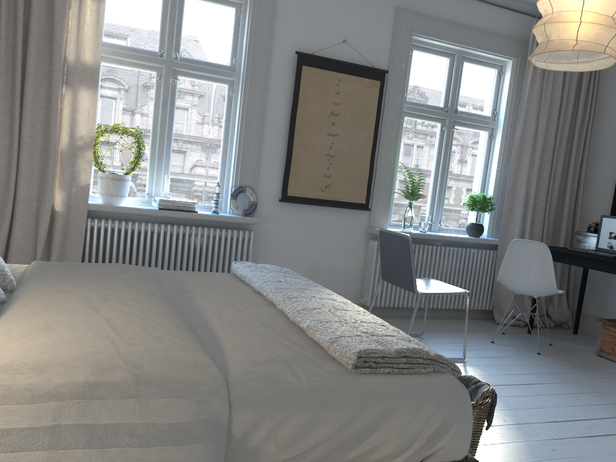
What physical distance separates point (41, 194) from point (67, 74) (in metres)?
0.76

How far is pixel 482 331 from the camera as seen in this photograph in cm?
445

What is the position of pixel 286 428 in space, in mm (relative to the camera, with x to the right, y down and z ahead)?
(-52, 442, 1260)

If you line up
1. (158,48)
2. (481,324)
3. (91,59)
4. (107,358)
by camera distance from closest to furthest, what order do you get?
(107,358) → (91,59) → (158,48) → (481,324)

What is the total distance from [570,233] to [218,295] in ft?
12.9

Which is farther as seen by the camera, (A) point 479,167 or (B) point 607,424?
(A) point 479,167

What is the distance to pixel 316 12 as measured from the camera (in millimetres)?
4053

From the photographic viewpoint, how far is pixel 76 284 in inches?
68.6

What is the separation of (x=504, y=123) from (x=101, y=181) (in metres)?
3.45

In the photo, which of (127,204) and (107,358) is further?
(127,204)

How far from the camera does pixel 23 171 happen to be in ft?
10.7

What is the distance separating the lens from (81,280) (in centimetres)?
181

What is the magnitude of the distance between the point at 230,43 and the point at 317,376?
3239 mm

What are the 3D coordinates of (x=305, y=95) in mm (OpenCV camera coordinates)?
(-16, -1104, 4064)

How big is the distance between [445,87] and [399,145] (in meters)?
0.68

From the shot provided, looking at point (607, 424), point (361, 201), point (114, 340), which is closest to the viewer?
point (114, 340)

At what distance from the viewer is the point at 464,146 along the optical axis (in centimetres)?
483

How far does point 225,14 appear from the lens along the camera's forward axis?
394cm

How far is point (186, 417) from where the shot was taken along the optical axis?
1167mm

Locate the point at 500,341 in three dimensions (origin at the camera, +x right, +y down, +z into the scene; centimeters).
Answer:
(150, 79, 415)

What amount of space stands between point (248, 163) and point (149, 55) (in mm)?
1020

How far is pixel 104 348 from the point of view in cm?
130
